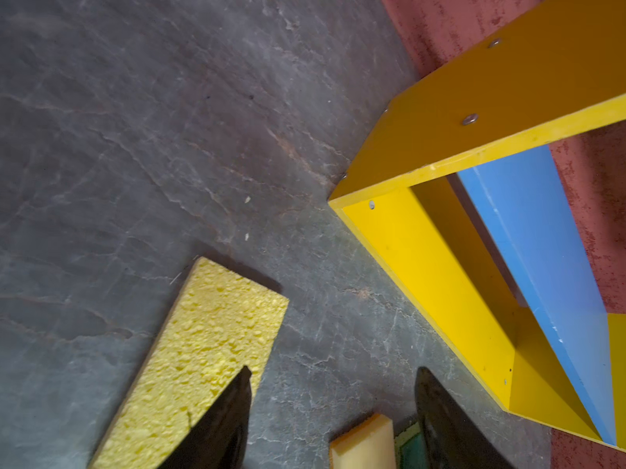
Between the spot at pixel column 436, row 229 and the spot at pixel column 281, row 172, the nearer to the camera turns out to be the spot at pixel column 281, row 172.
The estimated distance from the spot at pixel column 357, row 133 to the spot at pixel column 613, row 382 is 54 centimetres.
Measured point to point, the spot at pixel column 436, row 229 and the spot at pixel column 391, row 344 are 17 centimetres apart.
